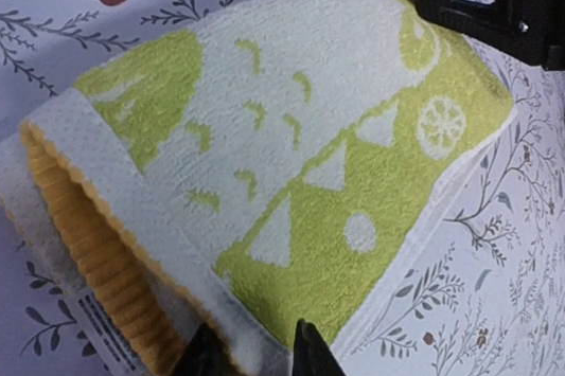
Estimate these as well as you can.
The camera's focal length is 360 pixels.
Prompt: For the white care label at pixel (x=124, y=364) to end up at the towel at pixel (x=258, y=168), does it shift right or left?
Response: right

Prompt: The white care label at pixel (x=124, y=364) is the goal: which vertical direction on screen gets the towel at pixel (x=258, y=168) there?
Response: down

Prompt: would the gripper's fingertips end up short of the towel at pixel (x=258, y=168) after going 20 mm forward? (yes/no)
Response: yes

